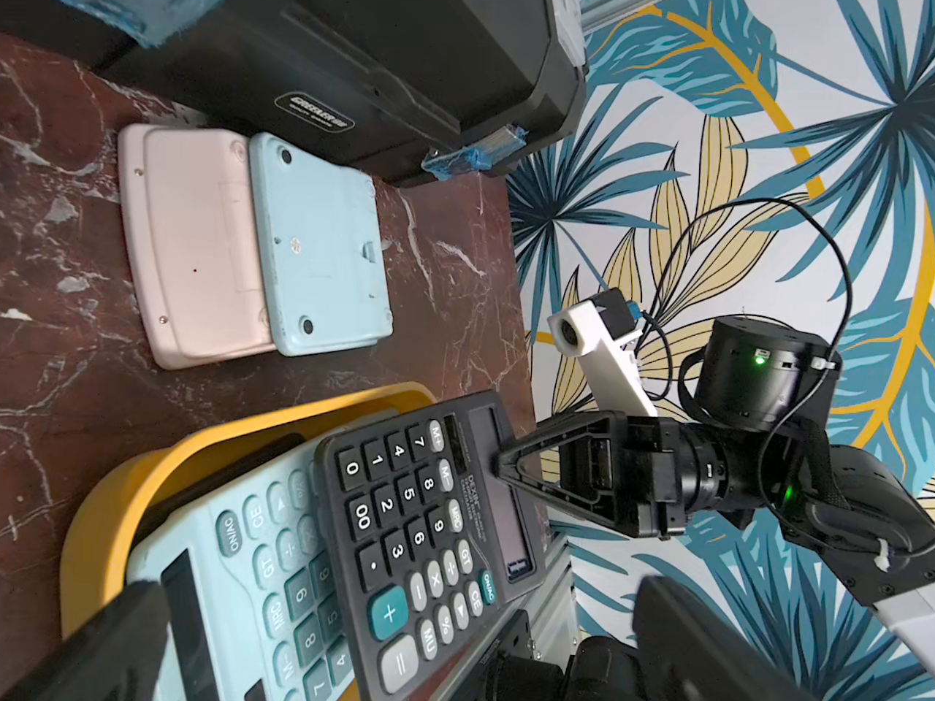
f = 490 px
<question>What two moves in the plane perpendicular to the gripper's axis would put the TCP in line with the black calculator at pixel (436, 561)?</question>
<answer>right: 2.0cm, down: 13.6cm</answer>
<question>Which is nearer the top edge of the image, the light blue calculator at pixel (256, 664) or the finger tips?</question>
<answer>the finger tips</answer>
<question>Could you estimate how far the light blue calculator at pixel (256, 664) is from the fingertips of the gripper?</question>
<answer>roughly 15.6cm</answer>
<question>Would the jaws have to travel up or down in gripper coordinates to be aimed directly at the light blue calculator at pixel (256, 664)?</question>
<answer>down</answer>
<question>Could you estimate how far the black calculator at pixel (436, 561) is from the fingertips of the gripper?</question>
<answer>roughly 18.0cm</answer>
